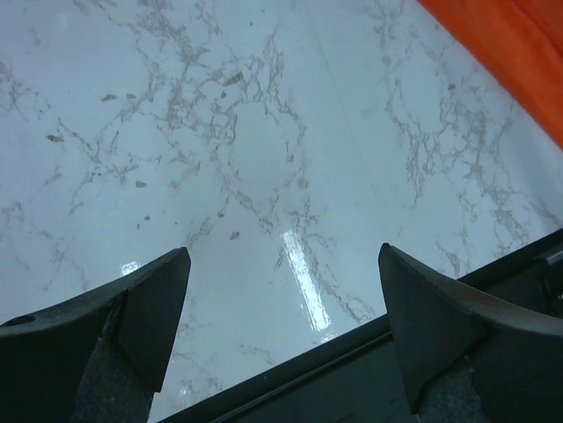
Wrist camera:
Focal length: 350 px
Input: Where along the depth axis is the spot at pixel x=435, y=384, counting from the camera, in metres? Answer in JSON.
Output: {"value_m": 0.09}
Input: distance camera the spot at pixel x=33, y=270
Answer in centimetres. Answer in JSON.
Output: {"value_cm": 30}
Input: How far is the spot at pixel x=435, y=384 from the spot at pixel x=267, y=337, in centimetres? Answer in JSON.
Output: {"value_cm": 27}
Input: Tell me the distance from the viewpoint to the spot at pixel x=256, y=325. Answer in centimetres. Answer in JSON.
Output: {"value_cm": 35}
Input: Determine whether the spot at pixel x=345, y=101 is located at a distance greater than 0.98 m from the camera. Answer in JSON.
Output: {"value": false}
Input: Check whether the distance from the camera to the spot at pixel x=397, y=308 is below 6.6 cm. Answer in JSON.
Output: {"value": false}
